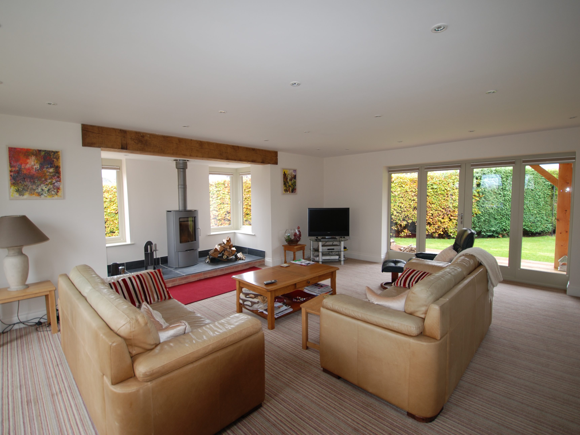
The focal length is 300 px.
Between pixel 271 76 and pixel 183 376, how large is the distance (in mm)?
2136

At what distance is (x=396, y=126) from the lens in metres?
3.98

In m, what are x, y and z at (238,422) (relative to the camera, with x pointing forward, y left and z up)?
(2.03, 0.35, -1.40)

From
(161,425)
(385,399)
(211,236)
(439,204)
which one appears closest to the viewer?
(161,425)

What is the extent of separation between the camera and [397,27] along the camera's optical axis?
1.66 metres

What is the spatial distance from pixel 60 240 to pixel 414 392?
164 inches

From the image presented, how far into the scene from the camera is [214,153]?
5076 mm

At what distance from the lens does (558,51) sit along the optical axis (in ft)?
6.32

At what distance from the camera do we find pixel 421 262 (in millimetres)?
3847

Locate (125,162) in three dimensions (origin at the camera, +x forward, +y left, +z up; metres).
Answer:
(5.75, 3.19, 1.07)

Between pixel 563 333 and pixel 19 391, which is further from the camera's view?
pixel 563 333

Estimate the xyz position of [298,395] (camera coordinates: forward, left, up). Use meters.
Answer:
(2.29, -0.07, -1.38)

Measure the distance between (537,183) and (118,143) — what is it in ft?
21.1

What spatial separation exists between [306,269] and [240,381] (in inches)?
93.4

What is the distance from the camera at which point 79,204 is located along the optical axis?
150 inches

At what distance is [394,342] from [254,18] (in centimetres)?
212

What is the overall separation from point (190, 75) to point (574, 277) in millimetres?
5800

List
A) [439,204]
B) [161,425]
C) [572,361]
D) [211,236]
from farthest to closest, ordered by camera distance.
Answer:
[211,236] > [439,204] > [572,361] > [161,425]

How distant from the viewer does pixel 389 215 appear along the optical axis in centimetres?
664

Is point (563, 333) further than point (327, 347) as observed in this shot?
Yes

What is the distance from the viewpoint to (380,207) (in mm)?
6450

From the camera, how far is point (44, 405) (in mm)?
2206
